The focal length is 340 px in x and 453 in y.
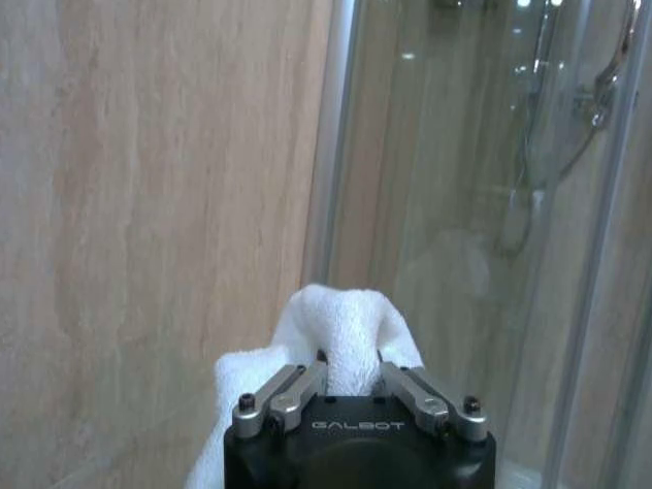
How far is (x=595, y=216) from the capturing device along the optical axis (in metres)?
0.473

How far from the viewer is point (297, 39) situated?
496mm

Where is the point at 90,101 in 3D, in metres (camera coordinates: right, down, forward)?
(-0.192, -0.087, 0.273)

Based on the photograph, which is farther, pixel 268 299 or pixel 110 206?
pixel 268 299

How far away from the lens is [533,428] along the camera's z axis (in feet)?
1.673

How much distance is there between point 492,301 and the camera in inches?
20.59

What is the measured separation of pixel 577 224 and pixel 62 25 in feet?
2.010

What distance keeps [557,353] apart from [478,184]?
0.738ft

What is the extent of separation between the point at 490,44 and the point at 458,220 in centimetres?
20.9

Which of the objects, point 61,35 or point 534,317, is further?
point 534,317

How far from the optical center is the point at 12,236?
0.245 meters

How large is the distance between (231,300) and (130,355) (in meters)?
0.142

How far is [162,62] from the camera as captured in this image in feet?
1.053

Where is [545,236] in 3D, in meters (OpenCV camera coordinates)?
(0.326, -0.009, 0.491)

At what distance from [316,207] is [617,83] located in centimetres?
46.6

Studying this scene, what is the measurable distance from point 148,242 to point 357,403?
29.0 cm

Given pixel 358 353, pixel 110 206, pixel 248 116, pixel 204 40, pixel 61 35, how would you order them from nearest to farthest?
pixel 358 353 → pixel 61 35 → pixel 110 206 → pixel 204 40 → pixel 248 116

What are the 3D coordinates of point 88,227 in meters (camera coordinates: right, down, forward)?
(-0.205, -0.011, 0.288)

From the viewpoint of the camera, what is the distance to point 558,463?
1.678 feet

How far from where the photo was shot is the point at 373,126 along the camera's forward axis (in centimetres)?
59.7

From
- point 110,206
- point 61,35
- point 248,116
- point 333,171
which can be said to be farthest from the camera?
point 333,171

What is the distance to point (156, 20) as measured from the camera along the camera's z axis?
308mm

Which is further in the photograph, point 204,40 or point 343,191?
point 343,191
